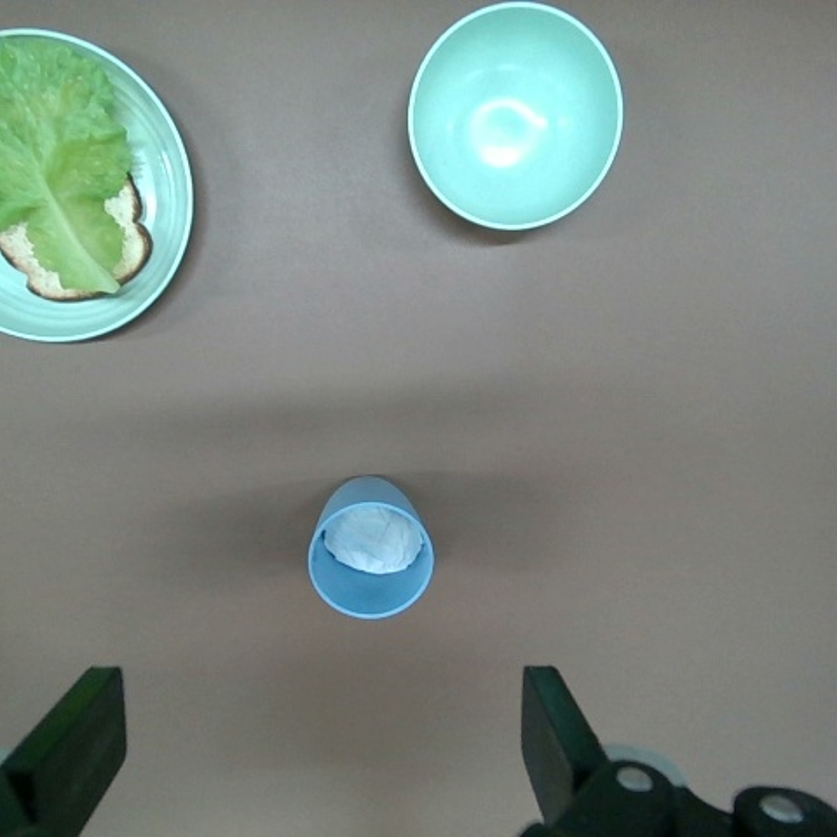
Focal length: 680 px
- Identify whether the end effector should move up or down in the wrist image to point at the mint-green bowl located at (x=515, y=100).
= up
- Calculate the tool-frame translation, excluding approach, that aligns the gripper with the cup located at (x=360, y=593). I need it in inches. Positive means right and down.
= [0.2, 3.1]
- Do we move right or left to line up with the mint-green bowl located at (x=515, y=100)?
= right
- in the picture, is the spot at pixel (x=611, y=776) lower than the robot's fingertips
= yes
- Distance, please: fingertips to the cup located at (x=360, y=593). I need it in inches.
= 11.9
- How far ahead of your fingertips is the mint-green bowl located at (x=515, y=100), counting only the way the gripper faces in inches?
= 12.7
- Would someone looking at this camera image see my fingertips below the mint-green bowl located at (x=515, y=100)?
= yes
